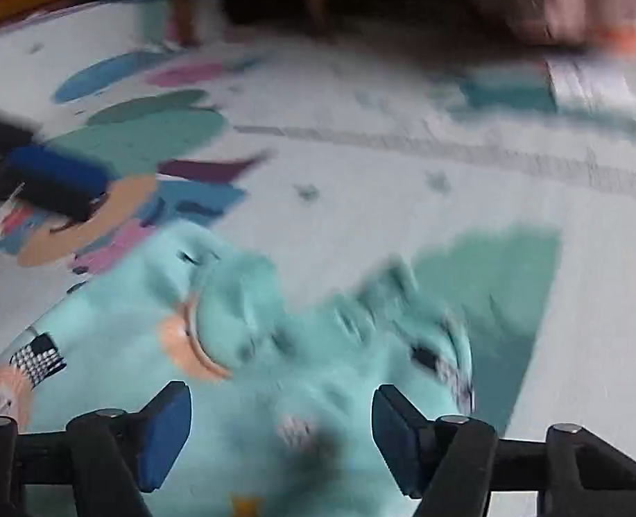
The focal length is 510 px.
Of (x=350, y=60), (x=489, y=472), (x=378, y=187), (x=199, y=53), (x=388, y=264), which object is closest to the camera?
(x=489, y=472)

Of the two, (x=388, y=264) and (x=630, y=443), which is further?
(x=388, y=264)

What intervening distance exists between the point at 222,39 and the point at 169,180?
27.81 inches

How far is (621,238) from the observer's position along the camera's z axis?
12.93 inches

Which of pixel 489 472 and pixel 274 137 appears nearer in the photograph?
pixel 489 472

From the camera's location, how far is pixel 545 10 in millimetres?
548

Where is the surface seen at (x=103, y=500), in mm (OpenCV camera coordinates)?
(-30, 34, 62)

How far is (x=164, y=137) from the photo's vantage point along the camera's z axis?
59.5cm

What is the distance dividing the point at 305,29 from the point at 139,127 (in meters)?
0.520

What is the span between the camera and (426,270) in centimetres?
33.0

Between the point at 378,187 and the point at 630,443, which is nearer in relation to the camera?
the point at 630,443

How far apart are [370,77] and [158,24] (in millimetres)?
718

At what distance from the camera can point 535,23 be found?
56.9 cm

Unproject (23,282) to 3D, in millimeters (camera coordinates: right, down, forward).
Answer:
(-246, 19, 382)

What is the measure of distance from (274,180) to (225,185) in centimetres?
4.6

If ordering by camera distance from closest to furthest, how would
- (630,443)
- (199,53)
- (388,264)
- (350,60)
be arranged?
(630,443) < (388,264) < (350,60) < (199,53)

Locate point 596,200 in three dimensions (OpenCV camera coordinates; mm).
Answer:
(226, -47, 370)

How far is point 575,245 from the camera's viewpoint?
0.331 m

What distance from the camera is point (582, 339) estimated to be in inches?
10.34

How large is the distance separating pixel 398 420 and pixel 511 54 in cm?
73.8

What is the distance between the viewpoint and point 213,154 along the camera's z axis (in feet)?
1.727

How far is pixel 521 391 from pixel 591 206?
19.8 cm

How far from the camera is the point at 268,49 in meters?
0.888
